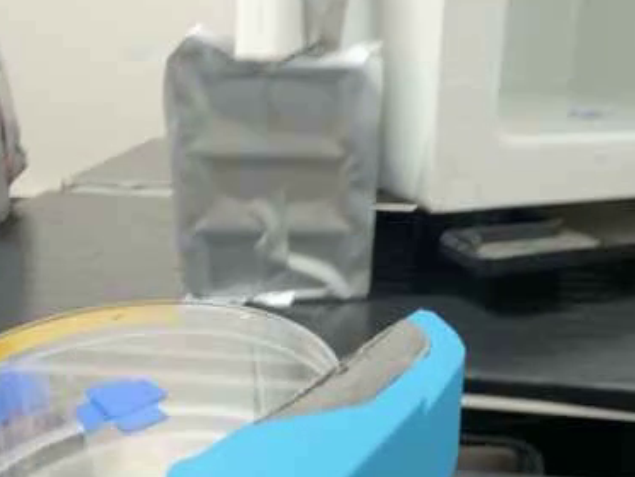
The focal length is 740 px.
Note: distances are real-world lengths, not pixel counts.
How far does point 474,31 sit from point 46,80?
1.060 meters

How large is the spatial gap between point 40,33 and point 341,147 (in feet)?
3.420

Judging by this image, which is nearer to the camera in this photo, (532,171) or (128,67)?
(532,171)

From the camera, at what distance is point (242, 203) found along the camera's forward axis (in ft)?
1.153

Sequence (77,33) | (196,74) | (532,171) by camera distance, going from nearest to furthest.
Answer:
1. (196,74)
2. (532,171)
3. (77,33)

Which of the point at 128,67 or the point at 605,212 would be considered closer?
the point at 605,212

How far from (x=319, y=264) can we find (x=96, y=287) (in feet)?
0.375

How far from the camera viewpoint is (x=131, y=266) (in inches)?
16.42

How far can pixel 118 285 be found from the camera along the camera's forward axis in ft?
1.269

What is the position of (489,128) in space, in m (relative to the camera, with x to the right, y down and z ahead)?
(0.085, -0.054, 0.361)

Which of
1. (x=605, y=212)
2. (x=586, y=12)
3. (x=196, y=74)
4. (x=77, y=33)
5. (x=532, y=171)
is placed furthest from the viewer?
(x=77, y=33)

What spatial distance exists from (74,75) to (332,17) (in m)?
0.915

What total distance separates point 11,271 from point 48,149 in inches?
37.28

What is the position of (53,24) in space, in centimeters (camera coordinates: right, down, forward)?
(-41.5, -33.9, 123.6)

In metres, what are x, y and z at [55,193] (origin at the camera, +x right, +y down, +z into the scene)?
(-0.196, -0.034, 0.584)

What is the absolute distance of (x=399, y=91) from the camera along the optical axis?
37.6cm

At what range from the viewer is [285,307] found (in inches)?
14.04

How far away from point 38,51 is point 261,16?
103.4cm

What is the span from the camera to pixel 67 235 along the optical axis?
475 mm

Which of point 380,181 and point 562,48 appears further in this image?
point 562,48

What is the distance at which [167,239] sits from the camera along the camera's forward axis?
47.1 cm

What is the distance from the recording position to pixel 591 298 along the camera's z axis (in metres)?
0.361

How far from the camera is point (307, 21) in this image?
0.388 m
